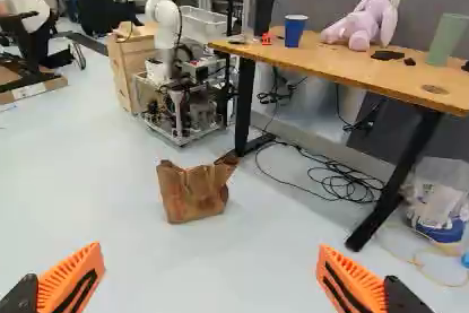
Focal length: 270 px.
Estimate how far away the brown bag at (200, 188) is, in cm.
127.2
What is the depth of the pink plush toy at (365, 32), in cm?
121.2
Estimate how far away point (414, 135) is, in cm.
98.6
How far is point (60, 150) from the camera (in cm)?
182.4
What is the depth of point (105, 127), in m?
2.084
